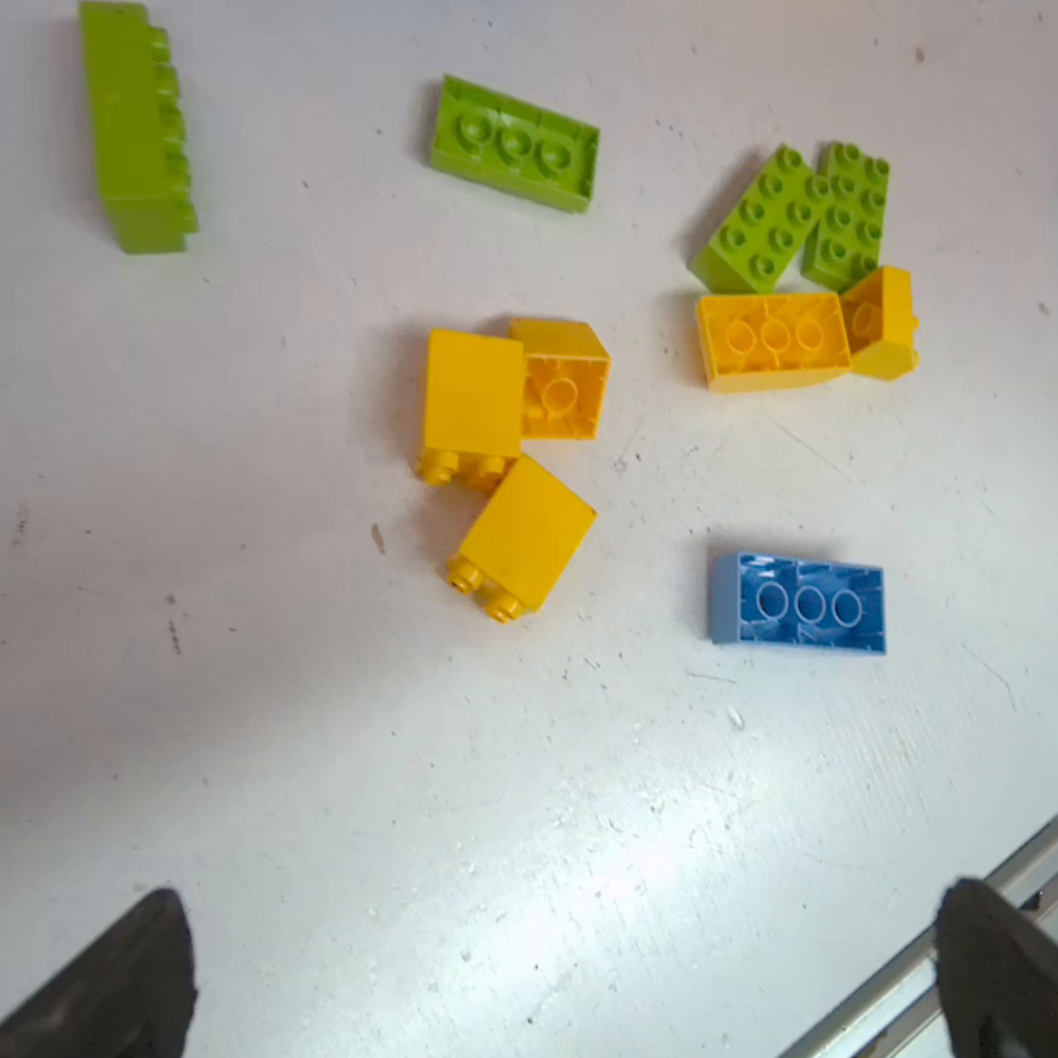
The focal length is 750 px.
Reading the image from its right edge, does the yellow brick at (774, 340) come later than the small yellow lego at (515, 554)?
No

Taking horizontal pixel position as a number rising toward the right, does the small yellow lego at (515, 554) score higher than the yellow brick at (774, 340)?
No

After rotating the image 180 degrees, would the yellow brick at (774, 340) be shown higher than the small yellow lego at (515, 554)?
No

In a 1x2 grid whose cells are indexed by decreasing x, which cell contains the blue lego at (810, 604), column 1 or column 0?
Column 0

Of the right or left border of the picture, which does the blue lego at (810, 604) sit nearer to?
Right

